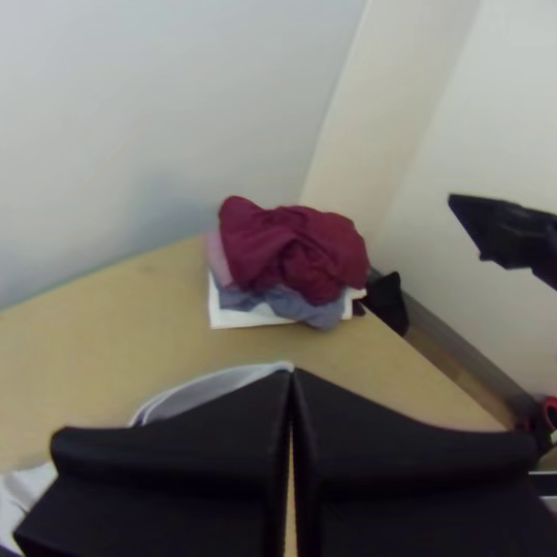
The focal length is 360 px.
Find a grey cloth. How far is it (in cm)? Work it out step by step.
Location: (289, 304)
Edge pixels: (219, 299), (342, 311)
Apparent size = sqrt((342 - 219)^2 + (311 - 299)^2) = 124 px
Actual size: about 20.8 cm
Depth = focal length * actual size / apparent size = 360 * 20.8 / 124 = 60.4 cm
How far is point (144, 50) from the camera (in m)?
0.432
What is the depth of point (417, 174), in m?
1.754
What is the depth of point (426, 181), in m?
1.735
